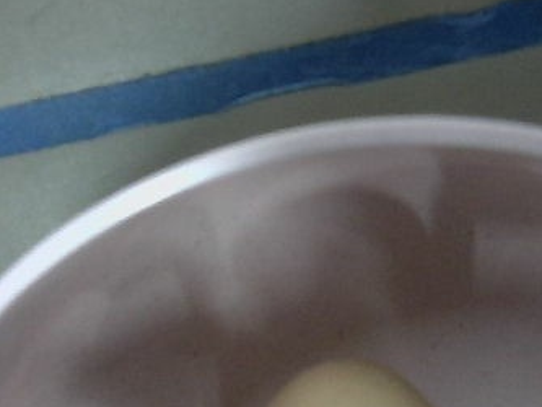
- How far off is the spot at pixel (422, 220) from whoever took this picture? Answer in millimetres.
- About 146 millimetres from the camera.
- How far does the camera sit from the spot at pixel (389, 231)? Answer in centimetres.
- Looks like 15.0 centimetres.
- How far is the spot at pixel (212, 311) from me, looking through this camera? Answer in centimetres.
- Looks like 15.6 centimetres.
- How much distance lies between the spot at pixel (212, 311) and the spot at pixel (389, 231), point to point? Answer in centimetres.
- Close to 4.0 centimetres.
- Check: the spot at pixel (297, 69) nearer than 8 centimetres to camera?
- no
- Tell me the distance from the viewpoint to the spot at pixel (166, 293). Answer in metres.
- I'd estimate 0.148 metres.
